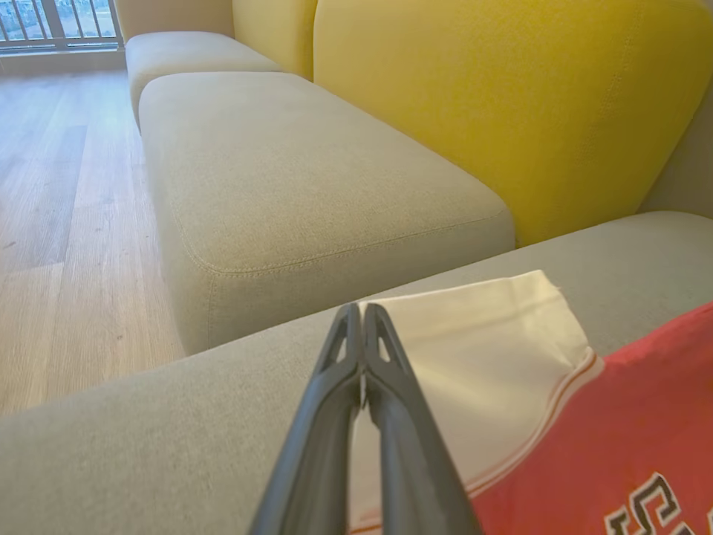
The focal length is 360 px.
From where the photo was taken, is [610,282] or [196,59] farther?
[196,59]

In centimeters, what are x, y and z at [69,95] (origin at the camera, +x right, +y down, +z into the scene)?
(-171.6, -103.1, 215.5)

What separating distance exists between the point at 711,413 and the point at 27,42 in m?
3.967

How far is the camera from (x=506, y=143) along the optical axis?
2.193 ft

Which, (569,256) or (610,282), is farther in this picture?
(569,256)

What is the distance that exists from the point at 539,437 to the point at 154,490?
0.776ft

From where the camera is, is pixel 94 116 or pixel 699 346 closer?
pixel 699 346

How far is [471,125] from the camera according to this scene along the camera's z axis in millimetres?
734

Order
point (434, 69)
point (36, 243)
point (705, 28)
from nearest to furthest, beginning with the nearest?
point (705, 28) → point (434, 69) → point (36, 243)

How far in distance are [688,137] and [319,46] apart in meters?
1.096

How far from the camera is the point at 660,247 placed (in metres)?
0.466

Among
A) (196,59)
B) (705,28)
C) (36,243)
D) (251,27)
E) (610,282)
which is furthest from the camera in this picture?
(251,27)

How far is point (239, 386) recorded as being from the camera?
0.267 m

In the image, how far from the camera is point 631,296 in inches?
14.38

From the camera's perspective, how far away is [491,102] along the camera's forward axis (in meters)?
0.684

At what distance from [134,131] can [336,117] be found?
1337 millimetres

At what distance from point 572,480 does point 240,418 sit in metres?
0.212

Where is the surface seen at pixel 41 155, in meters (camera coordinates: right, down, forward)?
(-1.281, -0.457, 1.459)

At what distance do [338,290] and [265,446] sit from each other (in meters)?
0.268

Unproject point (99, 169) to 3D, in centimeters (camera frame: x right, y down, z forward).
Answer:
(-98.8, -37.9, 139.3)

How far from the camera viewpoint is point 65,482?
0.206 m

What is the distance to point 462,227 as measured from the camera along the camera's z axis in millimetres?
568

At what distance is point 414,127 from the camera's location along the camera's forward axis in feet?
2.924
